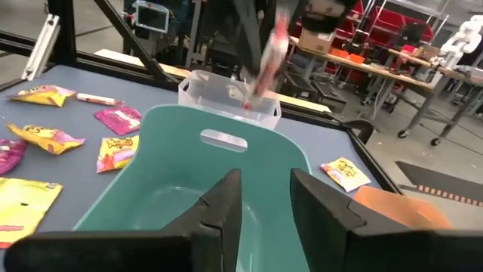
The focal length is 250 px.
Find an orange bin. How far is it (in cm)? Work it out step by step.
Location: (410, 211)
Edge pixels: (355, 198), (450, 223)
Apparent size = sqrt((450 - 355)^2 + (223 - 198)^2) = 98 px
True size ≈ 13.7 cm
Depth = focal length * true size / apparent size = 250 * 13.7 / 98 = 34.9 cm
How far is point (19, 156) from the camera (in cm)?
30.8
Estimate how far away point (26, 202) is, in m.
0.259
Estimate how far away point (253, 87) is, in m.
0.180
